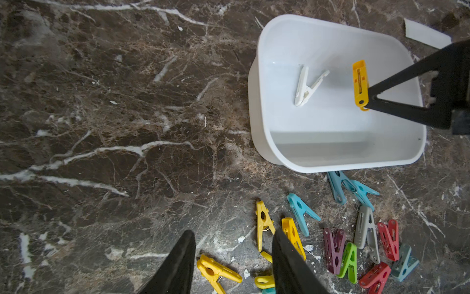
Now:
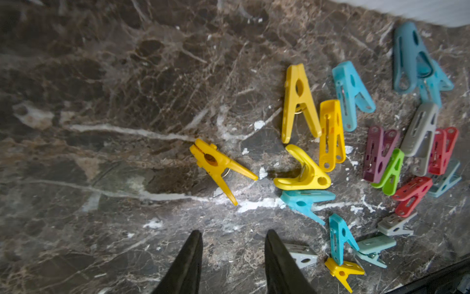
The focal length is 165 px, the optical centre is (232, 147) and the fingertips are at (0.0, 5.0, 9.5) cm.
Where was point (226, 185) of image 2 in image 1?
[220, 289]
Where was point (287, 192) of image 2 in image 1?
[266, 290]
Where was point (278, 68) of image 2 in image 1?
[250, 202]
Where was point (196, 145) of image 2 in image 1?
[201, 263]
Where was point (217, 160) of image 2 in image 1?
[214, 271]
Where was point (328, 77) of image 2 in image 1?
[284, 201]
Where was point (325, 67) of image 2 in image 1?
[281, 195]
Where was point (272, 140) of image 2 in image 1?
[251, 248]
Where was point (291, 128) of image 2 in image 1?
[261, 241]
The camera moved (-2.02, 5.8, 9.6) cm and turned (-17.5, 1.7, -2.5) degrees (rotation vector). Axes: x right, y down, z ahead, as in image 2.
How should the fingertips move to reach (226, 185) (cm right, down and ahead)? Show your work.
Same point in image 1: (220, 289)
Lens distortion: small, but non-square pixels can throw off triangulation
Depth by eye ≈ 12.0 cm
Right of the camera ≈ -0.4 cm
Down from the camera ≈ 2.6 cm
From the fingertips = (right, down, depth) - fingertips = (-0.4, 2.6, 12.0) - (0.0, 5.0, 9.5) = (-0.4, -2.4, 2.5) cm
Would the fingertips close on that exact spot? no
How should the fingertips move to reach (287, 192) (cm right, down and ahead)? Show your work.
Same point in image 1: (266, 290)
Lens distortion: small
Corrected for the turn = (266, 290) rotated by (17.5, -1.7, 2.5) degrees = (251, 219)
Shift in x = 251 - 287 = -36 px
Pixels from centre = 251 - 232 = 19 px
Depth = (focal length · move right - pixels from centre · move ahead) / shift = (165 · (-2.02) - 19 · 9.6) / (-36) = (-333.3 - 182.4) / (-36) = -515.7 / (-36) = 14.3 cm
Right of the camera ≈ 4.7 cm
Down from the camera ≈ 3.7 cm
From the fingertips = (right, down, depth) - fingertips = (4.7, 3.7, 14.3) - (0.0, 5.0, 9.5) = (4.7, -1.3, 4.8) cm
Would the fingertips close on that exact spot? no
